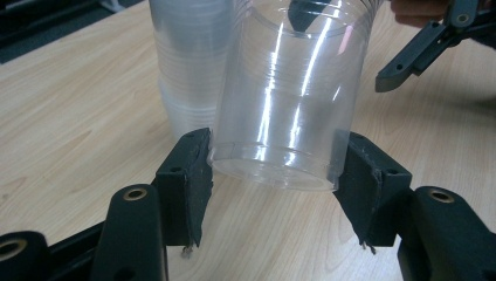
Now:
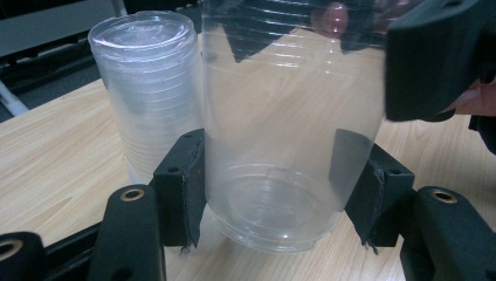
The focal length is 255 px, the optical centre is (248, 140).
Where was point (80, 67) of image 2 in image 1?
[55, 22]
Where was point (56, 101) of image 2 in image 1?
[55, 43]
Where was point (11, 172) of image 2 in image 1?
[25, 110]
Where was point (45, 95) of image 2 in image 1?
[21, 52]
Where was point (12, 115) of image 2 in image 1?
out of view
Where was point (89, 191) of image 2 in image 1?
[107, 125]
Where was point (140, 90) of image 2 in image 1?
out of view
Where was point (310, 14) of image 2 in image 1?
out of view
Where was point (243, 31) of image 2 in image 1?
out of view
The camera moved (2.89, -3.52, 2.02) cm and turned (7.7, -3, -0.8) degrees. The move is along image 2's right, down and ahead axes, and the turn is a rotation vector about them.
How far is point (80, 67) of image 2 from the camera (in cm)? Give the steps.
Match in image 1: (55, 22)
Lens distortion: small
With the camera's turn undone = (55, 22) rotated by (-7.7, 3, 0.8) degrees = (85, 62)
Disparity in x = 85 - 80 = 5 px, too small to triangulate
Estimated depth: about 164.8 cm
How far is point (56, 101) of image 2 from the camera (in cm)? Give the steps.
Match in image 1: (55, 43)
Lens distortion: small
With the camera's turn undone = (55, 43) rotated by (-7.7, 3, 0.8) degrees = (83, 81)
Disparity in x = 83 - 56 = 27 px
Pixels from centre = 83 - 248 = -165 px
Depth = (focal length * move right - pixels from centre * move ahead) / disparity = (255 * 2.89 - (-165) * 2.02) / 27 = (736.95 - (-333.3)) / 27 = 1070.25 / 27 = 39.6 cm
